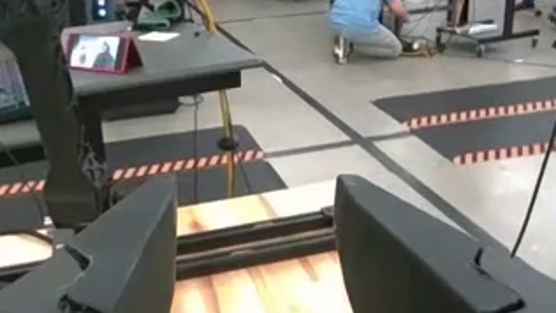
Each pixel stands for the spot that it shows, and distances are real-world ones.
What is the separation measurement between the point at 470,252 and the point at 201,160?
2876 millimetres

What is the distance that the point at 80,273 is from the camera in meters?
0.066

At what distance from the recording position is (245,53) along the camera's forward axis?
4.024 ft

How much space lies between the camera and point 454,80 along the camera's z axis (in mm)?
4251

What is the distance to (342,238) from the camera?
0.106 meters

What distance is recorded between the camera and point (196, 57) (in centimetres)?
122.0

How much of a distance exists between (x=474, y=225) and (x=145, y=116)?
1979 mm

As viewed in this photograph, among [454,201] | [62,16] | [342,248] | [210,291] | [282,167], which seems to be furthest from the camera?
[282,167]

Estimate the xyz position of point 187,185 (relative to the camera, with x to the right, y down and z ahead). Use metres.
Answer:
(-0.433, 0.134, 2.688)

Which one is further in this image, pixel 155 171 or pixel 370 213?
pixel 155 171

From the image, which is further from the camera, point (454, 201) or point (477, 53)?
point (477, 53)

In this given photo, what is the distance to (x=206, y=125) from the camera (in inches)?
131.74

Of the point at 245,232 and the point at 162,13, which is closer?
the point at 245,232

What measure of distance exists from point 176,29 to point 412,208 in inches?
57.26

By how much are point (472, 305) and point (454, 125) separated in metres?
3.558

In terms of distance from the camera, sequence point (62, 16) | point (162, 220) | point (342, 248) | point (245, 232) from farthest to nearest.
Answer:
point (245, 232)
point (62, 16)
point (342, 248)
point (162, 220)

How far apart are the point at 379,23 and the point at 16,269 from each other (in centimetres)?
424.8

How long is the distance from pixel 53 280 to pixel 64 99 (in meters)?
0.544

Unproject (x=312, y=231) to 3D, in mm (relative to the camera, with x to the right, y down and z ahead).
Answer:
(45, 104, 835)

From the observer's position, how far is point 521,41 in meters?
5.138

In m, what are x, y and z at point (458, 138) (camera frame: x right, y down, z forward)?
(0.989, -0.112, 3.320)

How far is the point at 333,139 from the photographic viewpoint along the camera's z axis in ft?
10.900

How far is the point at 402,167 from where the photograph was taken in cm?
299.2
